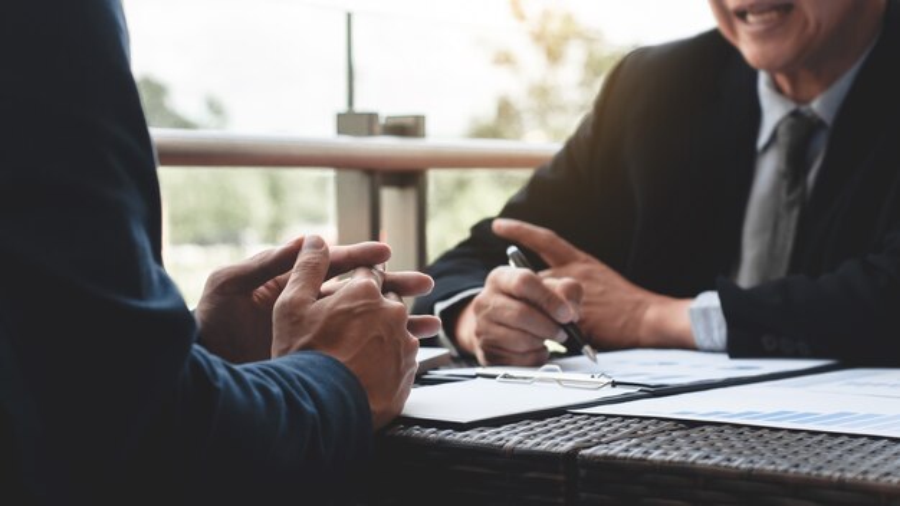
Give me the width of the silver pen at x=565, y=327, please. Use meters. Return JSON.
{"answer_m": 0.01}
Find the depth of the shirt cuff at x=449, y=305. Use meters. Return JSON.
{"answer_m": 1.78}
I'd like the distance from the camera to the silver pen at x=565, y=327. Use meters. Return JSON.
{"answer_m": 1.65}
